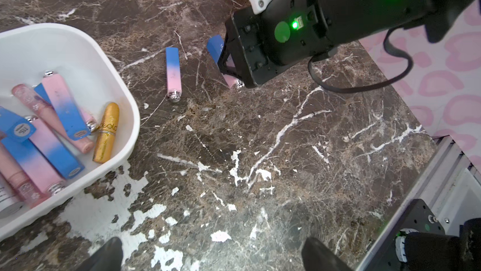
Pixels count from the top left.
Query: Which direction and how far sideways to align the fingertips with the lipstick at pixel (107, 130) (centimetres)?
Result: 13.0cm to the left
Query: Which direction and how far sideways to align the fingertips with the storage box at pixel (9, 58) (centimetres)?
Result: 22.0cm to the left
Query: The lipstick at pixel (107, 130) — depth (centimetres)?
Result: 23.3cm
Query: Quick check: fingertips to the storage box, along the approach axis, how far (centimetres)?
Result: 15.5cm
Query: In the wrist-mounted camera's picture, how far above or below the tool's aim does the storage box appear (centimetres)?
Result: 6.7cm up
